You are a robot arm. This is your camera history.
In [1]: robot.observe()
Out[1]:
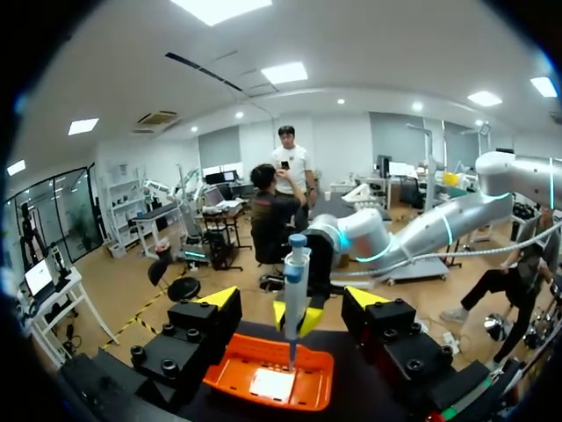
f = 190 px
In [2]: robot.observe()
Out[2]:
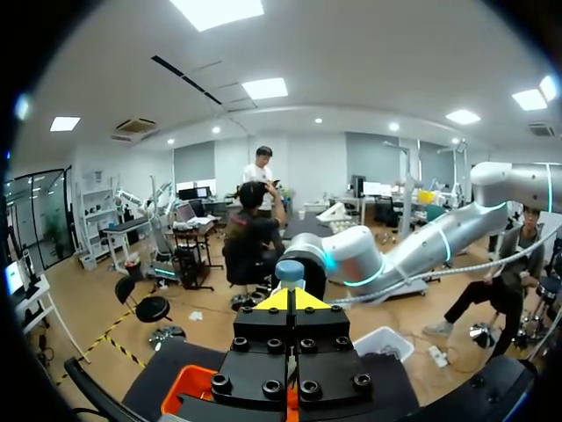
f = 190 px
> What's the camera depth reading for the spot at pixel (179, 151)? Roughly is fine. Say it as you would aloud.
Four hundred ninety-one centimetres
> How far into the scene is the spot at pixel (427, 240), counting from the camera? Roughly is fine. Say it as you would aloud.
Thirty-one centimetres
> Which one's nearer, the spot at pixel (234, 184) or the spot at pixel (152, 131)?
The spot at pixel (152, 131)
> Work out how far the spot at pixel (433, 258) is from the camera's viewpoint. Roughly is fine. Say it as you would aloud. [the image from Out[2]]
Thirty centimetres
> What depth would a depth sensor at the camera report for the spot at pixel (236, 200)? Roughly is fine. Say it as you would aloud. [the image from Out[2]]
Four hundred one centimetres
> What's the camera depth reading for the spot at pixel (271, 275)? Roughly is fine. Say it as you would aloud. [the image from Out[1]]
Two hundred seven centimetres
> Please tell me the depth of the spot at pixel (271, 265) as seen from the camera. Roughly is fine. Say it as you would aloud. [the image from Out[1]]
Two hundred thirty-one centimetres
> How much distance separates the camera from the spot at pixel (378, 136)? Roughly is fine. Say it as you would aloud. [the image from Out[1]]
Four hundred twenty-six centimetres
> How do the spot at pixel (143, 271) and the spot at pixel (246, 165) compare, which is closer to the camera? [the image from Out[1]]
The spot at pixel (143, 271)
